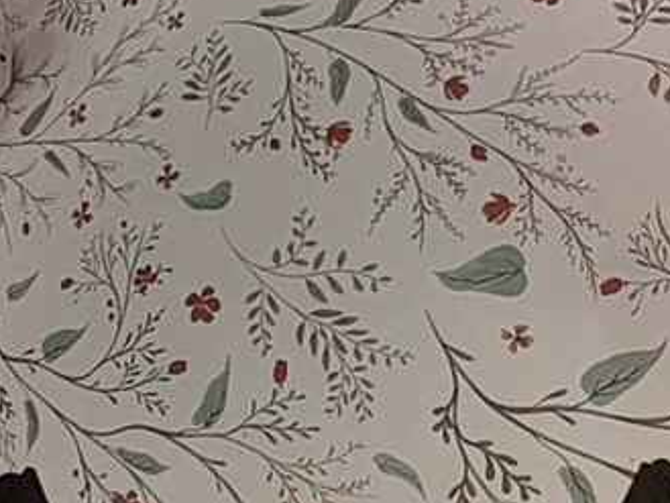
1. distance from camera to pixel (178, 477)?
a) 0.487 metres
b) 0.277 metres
b) 0.277 metres
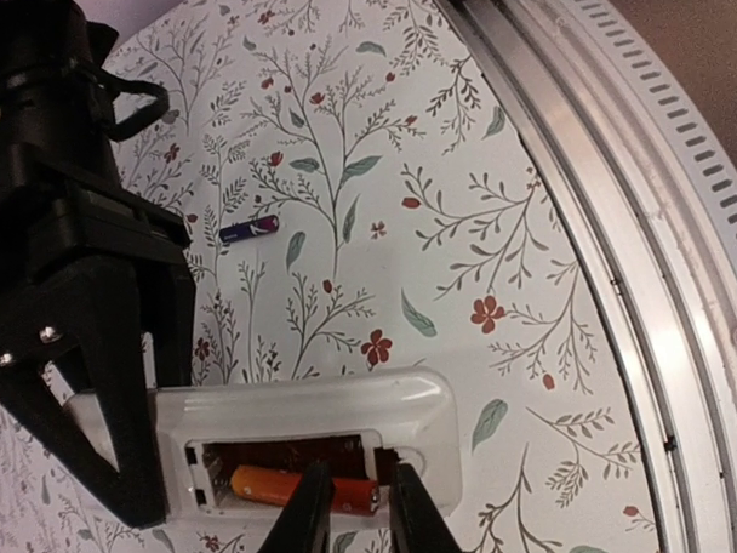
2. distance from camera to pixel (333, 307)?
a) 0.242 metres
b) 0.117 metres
a) 0.242 metres
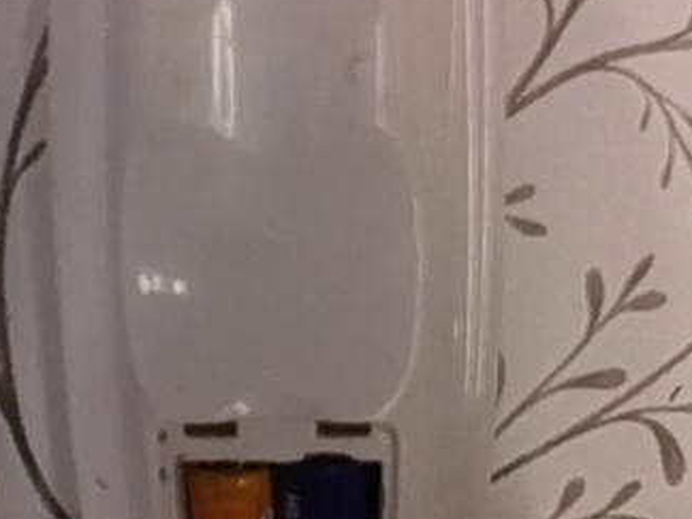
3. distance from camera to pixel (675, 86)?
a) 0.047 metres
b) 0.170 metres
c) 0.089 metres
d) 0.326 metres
c) 0.089 metres
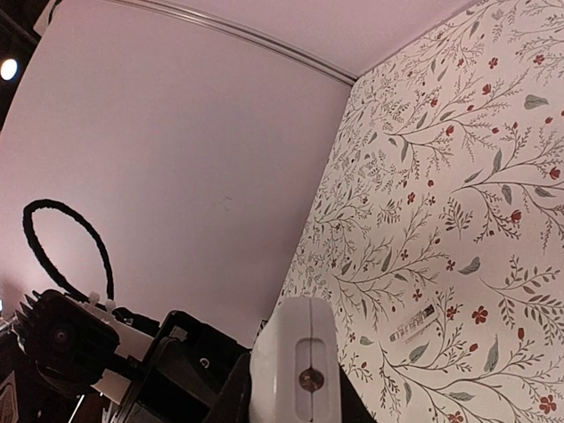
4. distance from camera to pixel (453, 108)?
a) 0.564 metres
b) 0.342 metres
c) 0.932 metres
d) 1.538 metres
b) 0.342 metres
